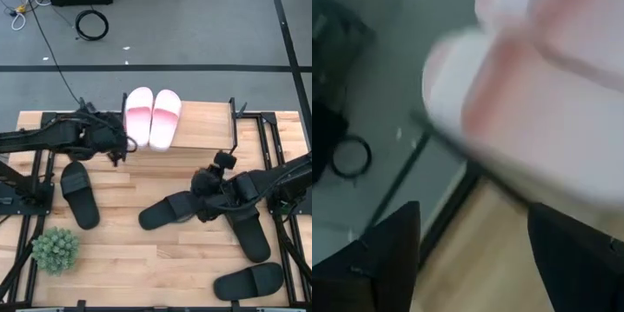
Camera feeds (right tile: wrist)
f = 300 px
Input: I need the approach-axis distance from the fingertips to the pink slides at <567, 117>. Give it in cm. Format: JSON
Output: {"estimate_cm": 11.6}
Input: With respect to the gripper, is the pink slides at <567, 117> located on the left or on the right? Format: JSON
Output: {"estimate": "right"}
